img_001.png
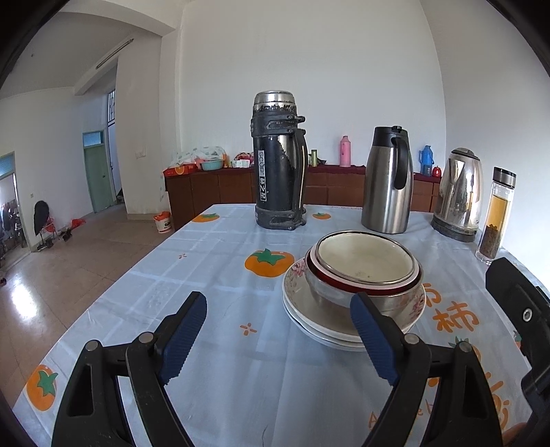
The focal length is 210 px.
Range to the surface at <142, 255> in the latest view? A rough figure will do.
Approx. 2.1 meters
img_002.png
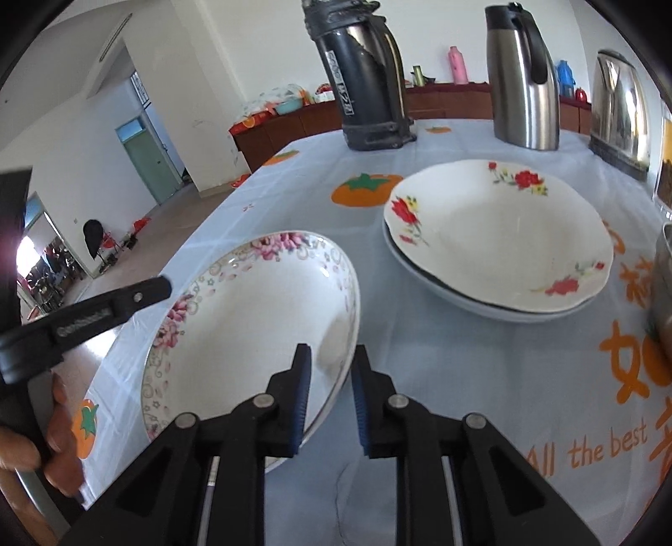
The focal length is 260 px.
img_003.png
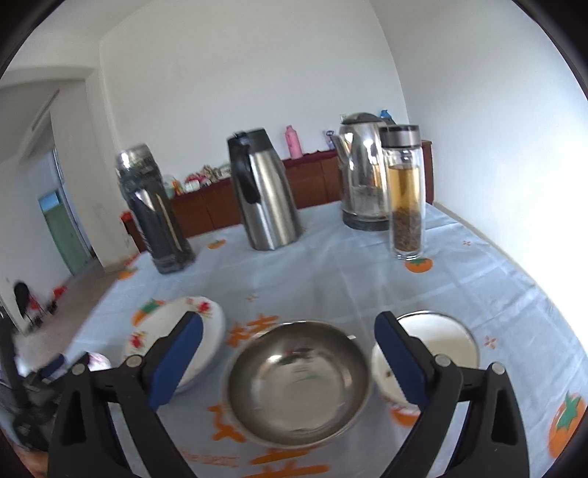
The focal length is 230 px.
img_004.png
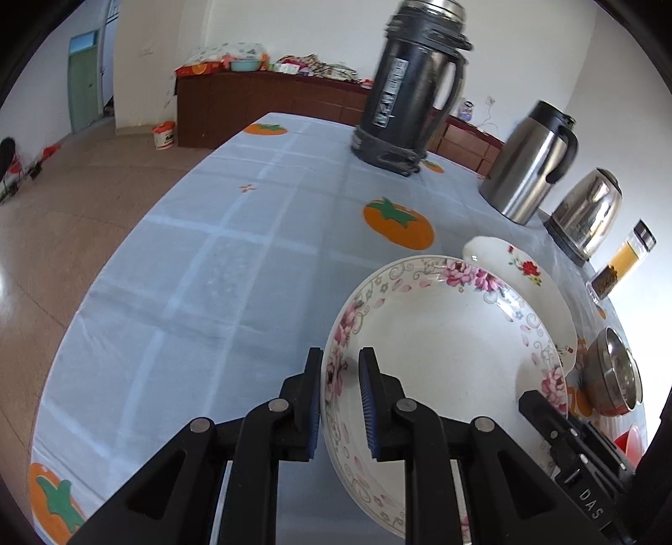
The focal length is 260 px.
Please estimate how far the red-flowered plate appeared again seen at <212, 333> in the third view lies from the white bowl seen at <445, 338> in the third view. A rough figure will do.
Approx. 0.3 meters
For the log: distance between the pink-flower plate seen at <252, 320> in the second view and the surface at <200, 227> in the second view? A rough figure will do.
Approx. 0.3 meters
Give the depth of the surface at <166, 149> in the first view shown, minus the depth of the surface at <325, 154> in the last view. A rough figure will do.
2.2 meters
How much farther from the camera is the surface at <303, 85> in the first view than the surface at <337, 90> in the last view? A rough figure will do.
0.5 meters
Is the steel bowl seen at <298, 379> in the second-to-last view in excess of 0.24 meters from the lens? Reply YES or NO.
NO
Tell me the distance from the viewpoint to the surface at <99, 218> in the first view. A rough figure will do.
Approx. 3.6 meters
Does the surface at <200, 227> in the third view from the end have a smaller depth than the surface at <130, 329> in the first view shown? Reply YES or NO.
NO
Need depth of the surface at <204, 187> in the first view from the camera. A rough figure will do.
Approx. 2.3 meters
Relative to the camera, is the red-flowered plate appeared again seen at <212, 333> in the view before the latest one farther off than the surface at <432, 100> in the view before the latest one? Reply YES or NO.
NO
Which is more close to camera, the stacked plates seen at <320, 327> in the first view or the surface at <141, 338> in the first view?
The surface at <141, 338> in the first view
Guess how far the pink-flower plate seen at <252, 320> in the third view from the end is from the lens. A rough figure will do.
Approx. 0.2 meters
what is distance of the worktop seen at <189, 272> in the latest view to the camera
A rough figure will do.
Approx. 0.2 meters
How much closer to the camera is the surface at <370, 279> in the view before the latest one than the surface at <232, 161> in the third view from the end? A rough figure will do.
2.4 meters
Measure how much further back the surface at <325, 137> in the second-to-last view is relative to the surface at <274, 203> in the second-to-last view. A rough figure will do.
Approx. 1.7 meters
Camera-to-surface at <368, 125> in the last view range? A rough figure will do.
Approx. 0.3 meters
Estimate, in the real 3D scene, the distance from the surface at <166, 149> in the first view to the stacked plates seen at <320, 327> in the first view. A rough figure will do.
Approx. 3.2 meters
